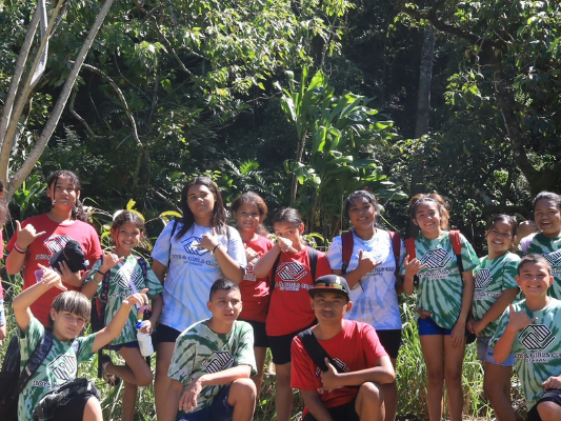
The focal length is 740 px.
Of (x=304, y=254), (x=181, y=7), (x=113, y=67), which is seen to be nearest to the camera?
(x=304, y=254)

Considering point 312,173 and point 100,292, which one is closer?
point 100,292

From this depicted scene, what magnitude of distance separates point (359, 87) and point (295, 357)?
505 inches

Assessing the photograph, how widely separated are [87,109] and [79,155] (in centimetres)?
263

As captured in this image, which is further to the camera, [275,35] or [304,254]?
[275,35]

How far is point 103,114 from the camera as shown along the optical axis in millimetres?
13858

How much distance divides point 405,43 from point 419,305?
42.5ft

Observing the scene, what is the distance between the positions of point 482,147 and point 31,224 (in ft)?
25.2

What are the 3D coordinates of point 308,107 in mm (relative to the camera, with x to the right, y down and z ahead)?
(416, -1503, 10859)

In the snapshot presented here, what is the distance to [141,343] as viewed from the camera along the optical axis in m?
4.55

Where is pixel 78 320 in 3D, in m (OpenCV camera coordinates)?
(-1.18, 0.64, 4.31)

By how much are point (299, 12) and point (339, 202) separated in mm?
4829

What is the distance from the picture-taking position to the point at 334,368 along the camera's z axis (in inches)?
162

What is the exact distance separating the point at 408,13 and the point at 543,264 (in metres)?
6.68

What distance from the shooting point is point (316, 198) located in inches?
401

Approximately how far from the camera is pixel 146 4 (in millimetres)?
10769

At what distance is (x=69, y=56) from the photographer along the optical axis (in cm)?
934

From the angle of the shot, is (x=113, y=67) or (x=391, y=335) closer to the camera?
(x=391, y=335)

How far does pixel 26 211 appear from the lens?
11520 mm

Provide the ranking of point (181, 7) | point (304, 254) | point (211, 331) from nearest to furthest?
point (211, 331) → point (304, 254) → point (181, 7)

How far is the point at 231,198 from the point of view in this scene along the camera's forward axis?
1231 centimetres

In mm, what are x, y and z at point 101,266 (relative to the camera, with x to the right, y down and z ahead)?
(-1170, 368, 4827)

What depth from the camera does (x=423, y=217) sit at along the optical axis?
5152 millimetres
